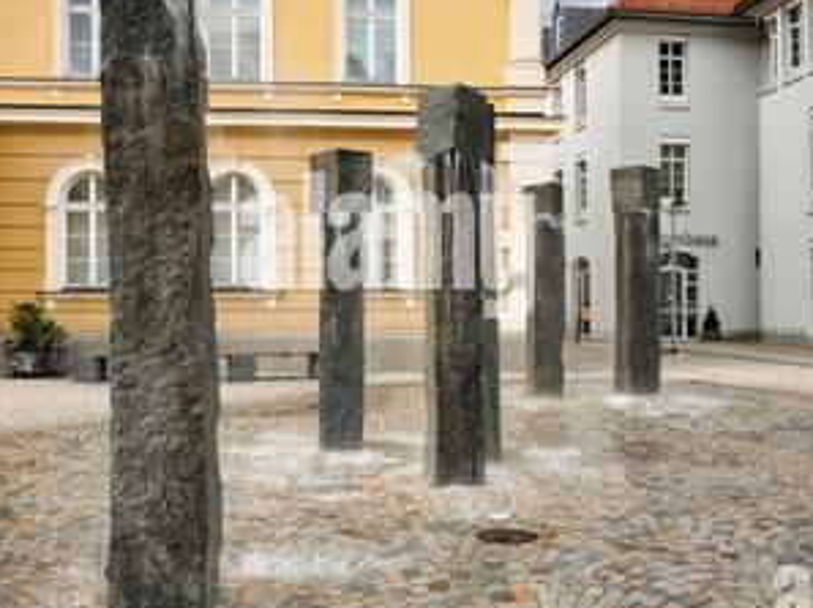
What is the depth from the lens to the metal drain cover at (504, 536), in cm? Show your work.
Edge pixels: (476, 536), (540, 536)
True span across the line of sight ≈ 35.4 cm
Apparent span = 540 - 476 = 64 px
Focal length ≈ 850 px
Distance = focal length * true span / apparent span = 850 * 35.4 / 64 = 470.2 cm
